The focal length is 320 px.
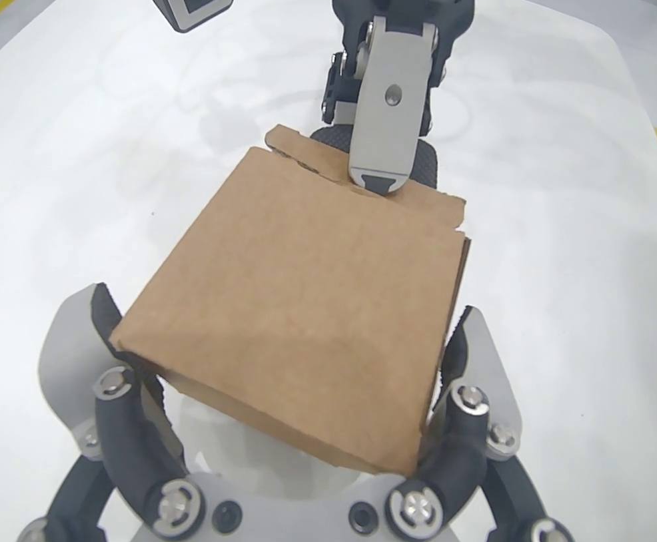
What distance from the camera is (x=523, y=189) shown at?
244 mm

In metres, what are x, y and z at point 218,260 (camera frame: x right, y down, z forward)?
(-0.032, -0.003, 0.092)

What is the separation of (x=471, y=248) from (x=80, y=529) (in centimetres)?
22.3

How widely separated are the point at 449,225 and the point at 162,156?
0.190m

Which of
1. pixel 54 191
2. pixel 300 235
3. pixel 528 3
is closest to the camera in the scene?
pixel 300 235

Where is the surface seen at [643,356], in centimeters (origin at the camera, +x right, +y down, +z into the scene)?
(19.3, 5.2, 19.6)

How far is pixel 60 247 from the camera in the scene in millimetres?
170

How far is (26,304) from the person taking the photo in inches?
5.98

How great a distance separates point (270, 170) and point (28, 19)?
2130 millimetres

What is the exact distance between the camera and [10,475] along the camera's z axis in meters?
0.115

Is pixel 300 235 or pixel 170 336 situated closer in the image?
pixel 170 336

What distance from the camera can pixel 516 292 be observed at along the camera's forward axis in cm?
20.2

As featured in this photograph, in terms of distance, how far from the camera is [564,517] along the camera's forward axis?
14.7 cm

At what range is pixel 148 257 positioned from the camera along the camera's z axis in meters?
0.175

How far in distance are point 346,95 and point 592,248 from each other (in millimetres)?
200

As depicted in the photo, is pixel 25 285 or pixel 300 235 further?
pixel 25 285

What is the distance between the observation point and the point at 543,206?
24.0 centimetres

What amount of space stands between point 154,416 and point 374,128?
0.112 m

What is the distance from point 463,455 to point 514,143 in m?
0.269

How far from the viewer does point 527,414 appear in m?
0.168

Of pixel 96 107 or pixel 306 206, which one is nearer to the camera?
pixel 306 206

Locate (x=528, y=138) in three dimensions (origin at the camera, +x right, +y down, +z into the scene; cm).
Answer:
(16.2, -10.7, 27.2)

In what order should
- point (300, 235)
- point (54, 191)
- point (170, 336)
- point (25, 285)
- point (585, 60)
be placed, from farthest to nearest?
point (585, 60), point (54, 191), point (25, 285), point (300, 235), point (170, 336)
